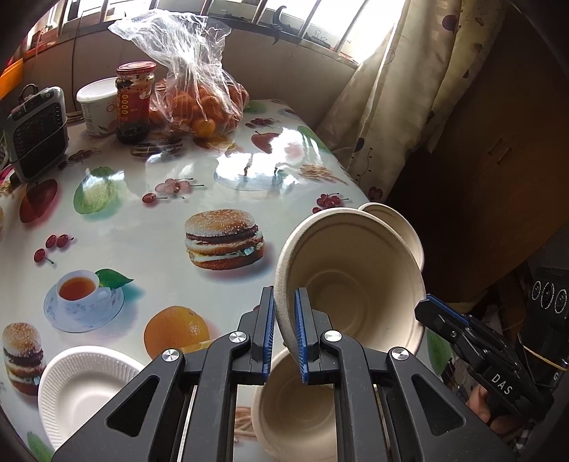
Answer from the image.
nearer the camera, the spot at pixel (376, 258) or the spot at pixel (391, 163)	The spot at pixel (376, 258).
closer to camera (the spot at pixel (335, 240) vs the spot at pixel (395, 162))	The spot at pixel (335, 240).
distance camera to the spot at pixel (426, 208)	32.2 in.
the spot at pixel (386, 298) camera depth	6.7 in.
the spot at pixel (175, 167) camera depth	11.1 in.
true distance the spot at pixel (376, 258) to the spot at pixel (426, 208)	34.1 in.
